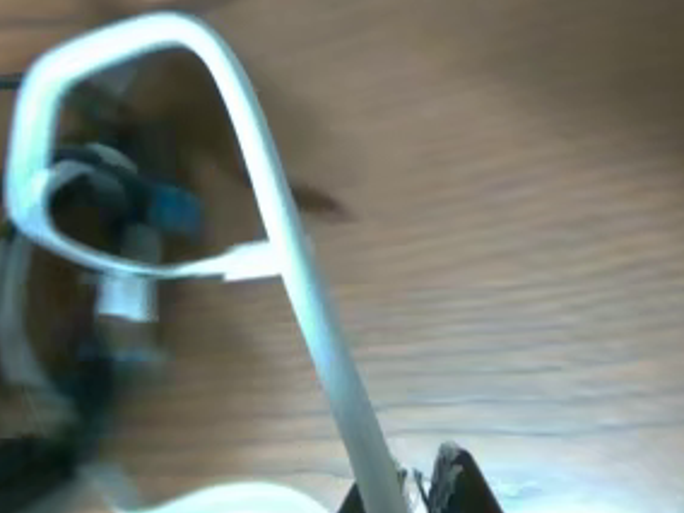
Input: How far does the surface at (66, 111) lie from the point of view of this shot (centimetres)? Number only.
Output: 30.2
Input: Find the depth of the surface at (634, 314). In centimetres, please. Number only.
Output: 22.9
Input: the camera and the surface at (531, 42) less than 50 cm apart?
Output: yes
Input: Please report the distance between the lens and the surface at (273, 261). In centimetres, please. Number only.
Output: 27.1
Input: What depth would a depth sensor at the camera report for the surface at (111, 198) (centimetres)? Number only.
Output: 28.4
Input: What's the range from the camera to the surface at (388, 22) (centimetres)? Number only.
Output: 26.1
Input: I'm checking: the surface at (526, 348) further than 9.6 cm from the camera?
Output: yes
